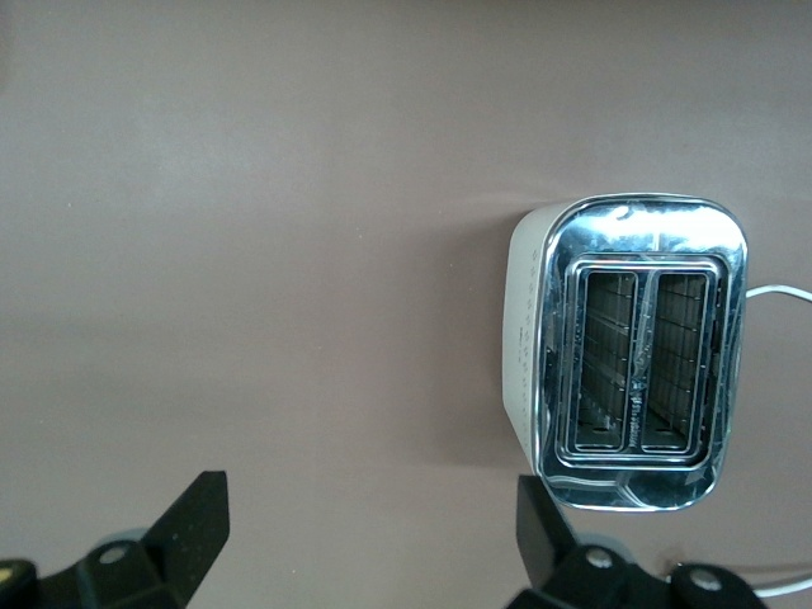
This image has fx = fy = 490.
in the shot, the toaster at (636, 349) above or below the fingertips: above
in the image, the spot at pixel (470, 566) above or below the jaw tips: below
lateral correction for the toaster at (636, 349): right by 18.8 cm
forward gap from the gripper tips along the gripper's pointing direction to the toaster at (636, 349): 21.3 cm
